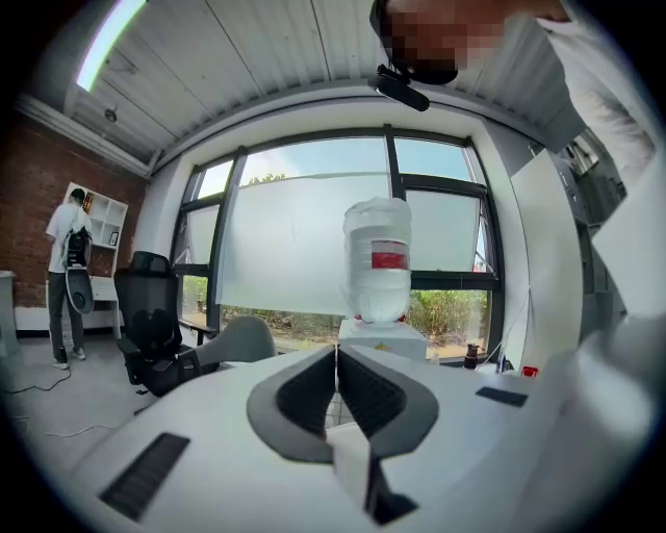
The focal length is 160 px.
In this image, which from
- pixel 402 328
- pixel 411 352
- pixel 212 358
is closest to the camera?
pixel 411 352

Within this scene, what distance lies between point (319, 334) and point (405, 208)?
109.1 centimetres

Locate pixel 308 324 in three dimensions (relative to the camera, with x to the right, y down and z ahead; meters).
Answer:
(-0.212, 0.474, 1.234)

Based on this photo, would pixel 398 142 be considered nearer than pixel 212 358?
No

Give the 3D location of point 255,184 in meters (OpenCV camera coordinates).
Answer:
(-0.830, -0.864, 1.443)

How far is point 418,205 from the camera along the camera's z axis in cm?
116.6

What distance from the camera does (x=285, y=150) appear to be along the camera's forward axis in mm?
1433

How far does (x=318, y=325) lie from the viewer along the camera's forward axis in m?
1.220

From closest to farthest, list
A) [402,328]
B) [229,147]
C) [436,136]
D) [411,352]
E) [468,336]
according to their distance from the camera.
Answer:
[411,352] → [402,328] → [468,336] → [436,136] → [229,147]

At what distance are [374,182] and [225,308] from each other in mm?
1852

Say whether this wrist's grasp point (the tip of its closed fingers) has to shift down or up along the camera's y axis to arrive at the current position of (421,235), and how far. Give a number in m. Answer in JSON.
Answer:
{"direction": "up", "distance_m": 0.300}

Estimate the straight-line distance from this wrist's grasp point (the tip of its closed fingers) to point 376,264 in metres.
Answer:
0.426

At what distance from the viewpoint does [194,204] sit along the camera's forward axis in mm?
1549

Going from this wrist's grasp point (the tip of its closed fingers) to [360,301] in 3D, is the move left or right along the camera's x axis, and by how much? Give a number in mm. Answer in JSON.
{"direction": "right", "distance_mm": 84}

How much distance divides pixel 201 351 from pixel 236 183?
1664 millimetres

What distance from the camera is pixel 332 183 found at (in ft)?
4.265

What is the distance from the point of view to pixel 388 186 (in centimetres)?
119.6

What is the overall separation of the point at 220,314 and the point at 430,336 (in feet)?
6.367

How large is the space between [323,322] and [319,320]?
3.0cm

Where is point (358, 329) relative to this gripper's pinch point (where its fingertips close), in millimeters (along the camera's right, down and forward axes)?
(78, 170, 422)

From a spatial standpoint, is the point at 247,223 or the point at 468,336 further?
the point at 247,223

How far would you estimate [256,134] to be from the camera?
1322 millimetres

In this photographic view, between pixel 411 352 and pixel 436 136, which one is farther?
pixel 436 136

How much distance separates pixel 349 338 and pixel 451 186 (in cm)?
145.2

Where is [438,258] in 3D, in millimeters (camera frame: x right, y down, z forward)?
(826, -63, 1111)

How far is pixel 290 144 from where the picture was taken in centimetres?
141.4

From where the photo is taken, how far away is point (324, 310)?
120.5 centimetres
